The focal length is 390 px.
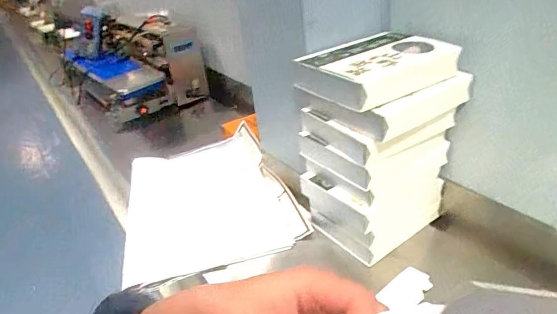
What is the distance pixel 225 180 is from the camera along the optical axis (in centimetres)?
113.6

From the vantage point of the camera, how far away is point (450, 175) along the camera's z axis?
73.4 centimetres

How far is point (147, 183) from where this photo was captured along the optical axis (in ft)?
3.71

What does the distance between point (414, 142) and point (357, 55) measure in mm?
168

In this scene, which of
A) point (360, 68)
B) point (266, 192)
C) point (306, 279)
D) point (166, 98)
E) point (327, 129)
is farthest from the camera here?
point (166, 98)

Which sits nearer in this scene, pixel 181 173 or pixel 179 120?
pixel 181 173

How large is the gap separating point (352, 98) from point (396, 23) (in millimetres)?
288

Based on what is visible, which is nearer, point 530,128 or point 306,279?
point 306,279

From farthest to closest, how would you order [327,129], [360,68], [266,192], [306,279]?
[266,192] → [327,129] → [360,68] → [306,279]

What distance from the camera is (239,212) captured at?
3.874ft

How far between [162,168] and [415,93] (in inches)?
29.05

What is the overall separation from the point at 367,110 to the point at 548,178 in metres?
0.41

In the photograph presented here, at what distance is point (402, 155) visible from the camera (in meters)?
0.63

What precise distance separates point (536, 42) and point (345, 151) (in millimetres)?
345

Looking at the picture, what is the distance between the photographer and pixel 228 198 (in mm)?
1170

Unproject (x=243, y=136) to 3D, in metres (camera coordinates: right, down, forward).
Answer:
(-0.093, -0.054, 1.041)

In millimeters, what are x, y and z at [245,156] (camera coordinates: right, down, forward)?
(-91, -2, 1087)

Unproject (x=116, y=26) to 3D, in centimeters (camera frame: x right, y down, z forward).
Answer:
(-59.8, -48.1, 143.3)

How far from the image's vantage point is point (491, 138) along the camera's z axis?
69.3cm

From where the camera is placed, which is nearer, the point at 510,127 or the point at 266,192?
the point at 510,127

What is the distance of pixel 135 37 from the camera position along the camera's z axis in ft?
4.46

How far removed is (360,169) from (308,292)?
0.38m

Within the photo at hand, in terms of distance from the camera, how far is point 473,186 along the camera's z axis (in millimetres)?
736
